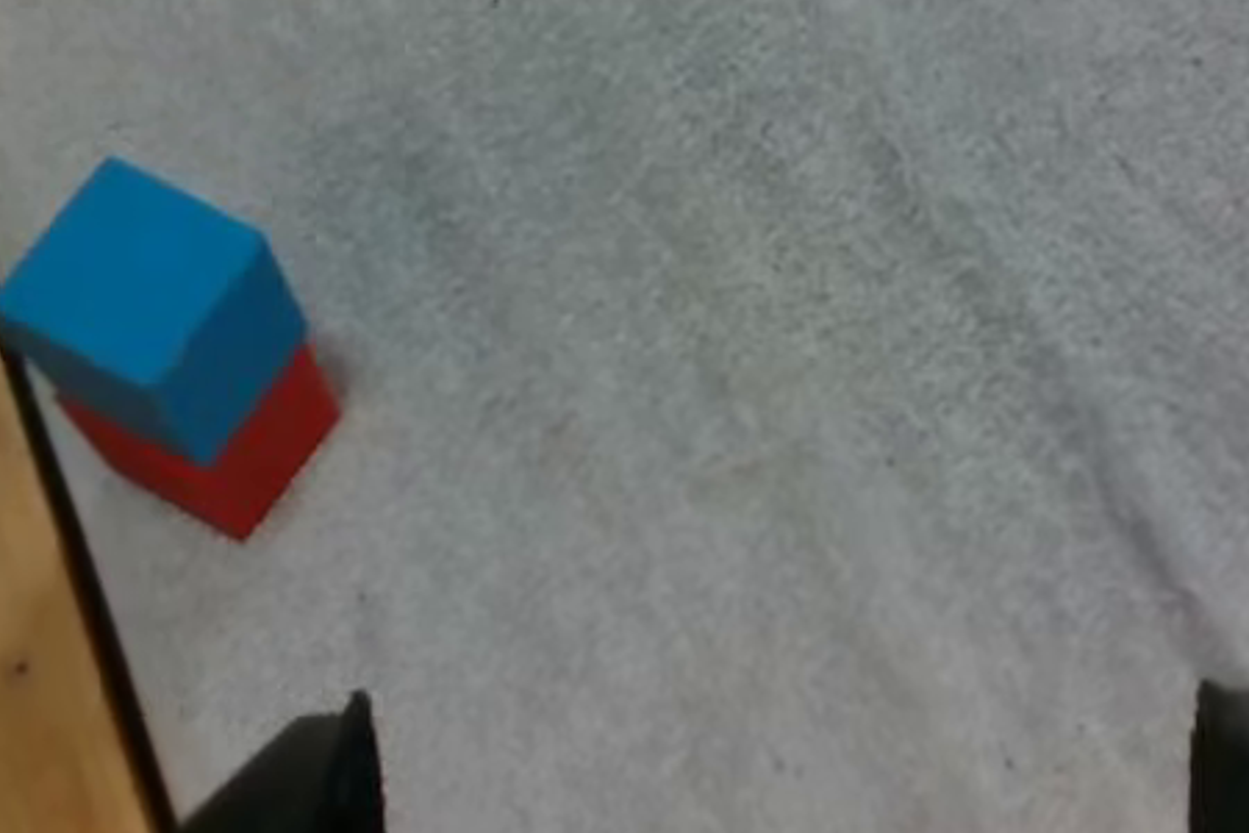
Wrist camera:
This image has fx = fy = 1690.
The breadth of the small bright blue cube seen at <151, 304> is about 53 mm.
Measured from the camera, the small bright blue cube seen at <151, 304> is 323 mm away.
